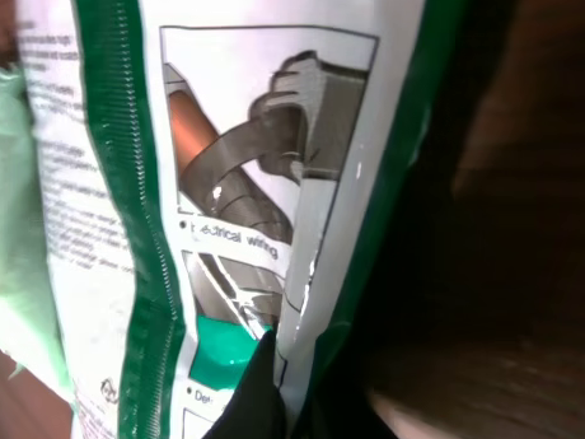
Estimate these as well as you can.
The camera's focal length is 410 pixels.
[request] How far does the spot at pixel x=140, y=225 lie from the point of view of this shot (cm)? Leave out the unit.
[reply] 12
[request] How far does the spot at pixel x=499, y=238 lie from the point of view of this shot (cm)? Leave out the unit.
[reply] 7
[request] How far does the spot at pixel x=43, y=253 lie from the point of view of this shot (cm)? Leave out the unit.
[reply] 16
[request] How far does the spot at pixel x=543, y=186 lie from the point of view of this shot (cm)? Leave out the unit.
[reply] 6
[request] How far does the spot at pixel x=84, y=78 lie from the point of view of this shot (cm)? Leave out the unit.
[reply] 12
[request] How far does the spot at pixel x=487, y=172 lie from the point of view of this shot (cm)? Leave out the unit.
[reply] 7
